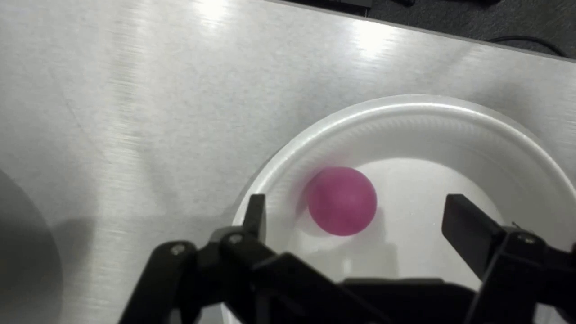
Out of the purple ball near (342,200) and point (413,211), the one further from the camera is point (413,211).
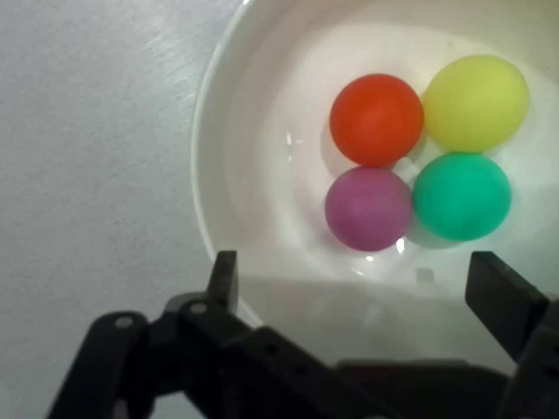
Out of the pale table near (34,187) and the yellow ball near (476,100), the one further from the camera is the pale table.
